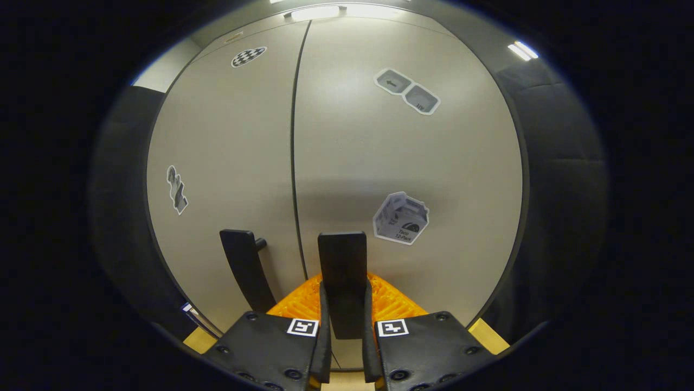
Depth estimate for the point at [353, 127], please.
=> 12.4 cm
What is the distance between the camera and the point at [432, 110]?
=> 12.1 cm
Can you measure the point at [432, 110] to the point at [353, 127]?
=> 7.4 cm
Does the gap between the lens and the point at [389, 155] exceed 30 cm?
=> no
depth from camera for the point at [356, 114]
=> 12.2 cm
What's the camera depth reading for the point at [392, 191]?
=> 13.0 cm
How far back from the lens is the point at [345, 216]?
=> 13.2 cm
